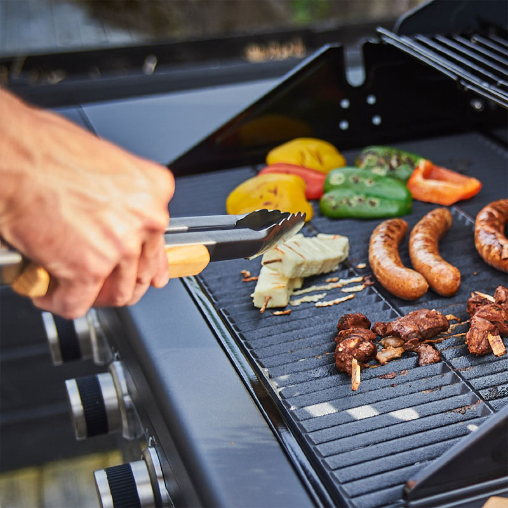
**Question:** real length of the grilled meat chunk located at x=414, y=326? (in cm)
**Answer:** 6.3

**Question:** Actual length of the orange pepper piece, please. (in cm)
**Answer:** 7.5

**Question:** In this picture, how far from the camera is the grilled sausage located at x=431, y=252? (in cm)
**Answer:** 89.4

